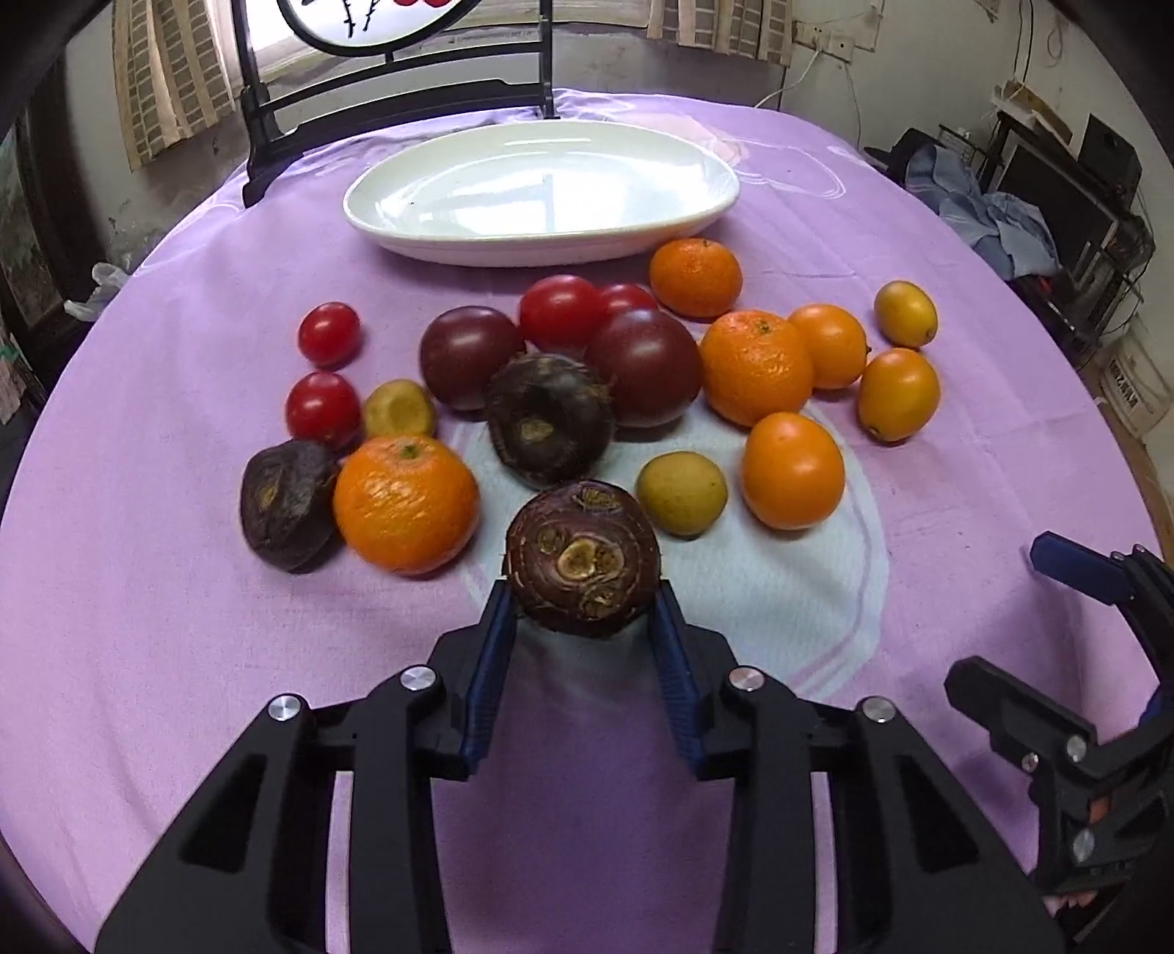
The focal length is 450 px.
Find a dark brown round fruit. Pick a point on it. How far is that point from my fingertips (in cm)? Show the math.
Where the fingertips would meet: pixel (579, 600), depth ~ 13.1 cm
Dark brown round fruit: pixel (580, 548), depth ~ 11.0 cm
Ahead = object depth - fingertip depth = 11.0 - 13.1 = -2.1 cm
Right of the fingertips ~ 0.0 cm
Down from the fingertips ~ -1.9 cm
Total distance = sqrt(ahead**2 + right**2 + down**2) = sqrt((-2.1)**2 + 0.0**2 + (-1.9)**2) = 2.8 cm
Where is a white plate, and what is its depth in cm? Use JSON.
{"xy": [548, 190], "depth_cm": 26.4}
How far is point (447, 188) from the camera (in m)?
0.270
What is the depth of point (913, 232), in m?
0.293
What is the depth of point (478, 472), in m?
0.151
